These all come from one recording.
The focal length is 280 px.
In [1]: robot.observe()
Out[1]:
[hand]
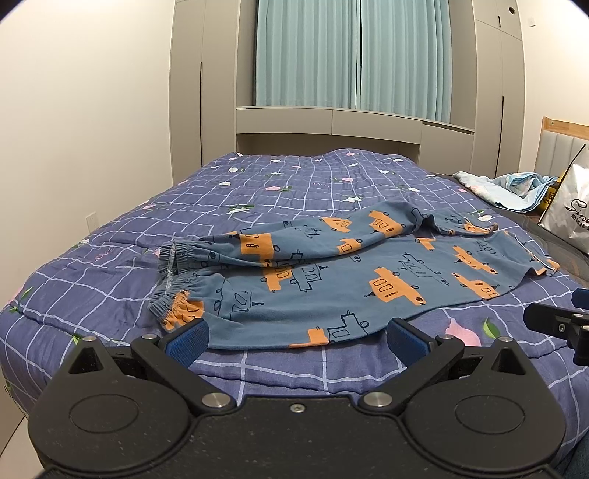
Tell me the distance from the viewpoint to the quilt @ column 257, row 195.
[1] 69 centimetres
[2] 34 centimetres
[1]
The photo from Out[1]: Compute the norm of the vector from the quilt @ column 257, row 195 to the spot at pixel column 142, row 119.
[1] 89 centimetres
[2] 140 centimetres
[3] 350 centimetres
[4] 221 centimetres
[2]
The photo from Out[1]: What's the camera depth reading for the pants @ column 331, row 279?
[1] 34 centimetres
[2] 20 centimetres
[1]
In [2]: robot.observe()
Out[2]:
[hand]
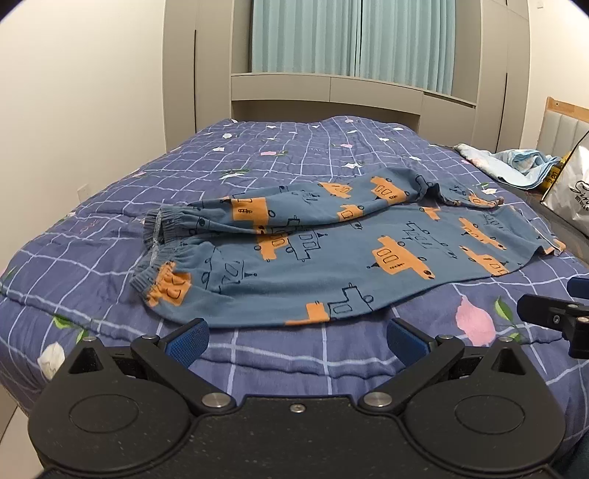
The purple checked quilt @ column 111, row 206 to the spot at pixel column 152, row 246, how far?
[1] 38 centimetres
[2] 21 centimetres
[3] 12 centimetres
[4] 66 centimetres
[2]
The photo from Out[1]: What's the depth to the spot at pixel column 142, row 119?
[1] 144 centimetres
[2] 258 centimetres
[1]
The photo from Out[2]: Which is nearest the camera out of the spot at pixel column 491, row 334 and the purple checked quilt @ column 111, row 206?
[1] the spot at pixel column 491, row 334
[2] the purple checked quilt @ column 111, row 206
[1]
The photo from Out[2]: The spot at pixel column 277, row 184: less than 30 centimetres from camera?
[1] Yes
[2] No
[2]
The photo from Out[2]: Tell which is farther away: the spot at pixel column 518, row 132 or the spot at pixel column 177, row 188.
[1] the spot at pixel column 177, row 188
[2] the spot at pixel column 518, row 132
[2]
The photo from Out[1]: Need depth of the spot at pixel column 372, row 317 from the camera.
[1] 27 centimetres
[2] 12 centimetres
[1]
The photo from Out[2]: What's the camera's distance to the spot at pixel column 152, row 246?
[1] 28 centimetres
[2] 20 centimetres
[1]
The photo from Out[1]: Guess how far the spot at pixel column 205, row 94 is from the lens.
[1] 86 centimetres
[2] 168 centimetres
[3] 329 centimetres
[2]
